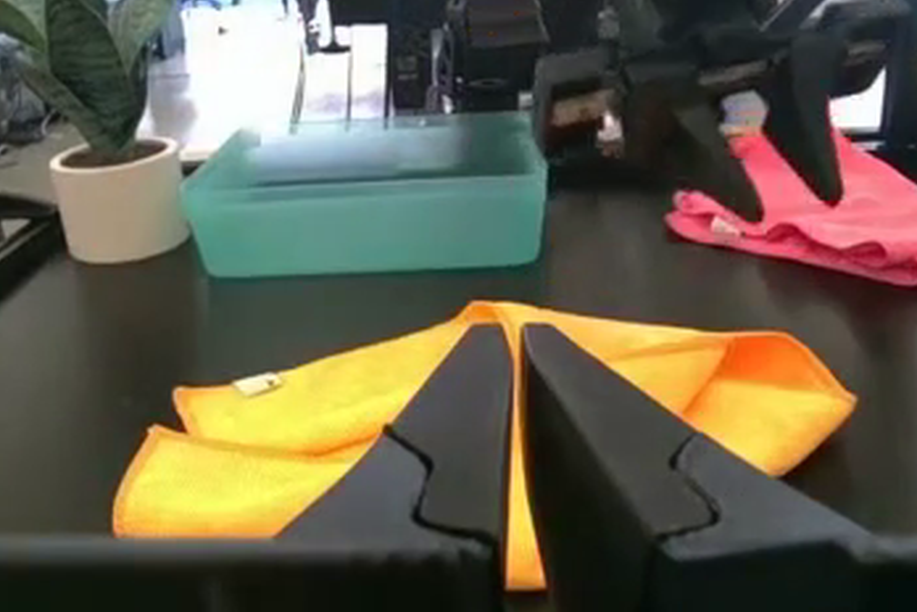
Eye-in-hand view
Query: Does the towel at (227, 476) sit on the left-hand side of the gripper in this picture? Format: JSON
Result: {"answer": true}
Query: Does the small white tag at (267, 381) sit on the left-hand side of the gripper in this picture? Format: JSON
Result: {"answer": true}
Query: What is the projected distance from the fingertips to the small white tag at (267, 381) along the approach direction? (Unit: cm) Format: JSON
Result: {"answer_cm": 29.4}
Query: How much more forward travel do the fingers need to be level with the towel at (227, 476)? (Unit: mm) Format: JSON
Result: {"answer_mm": 214}
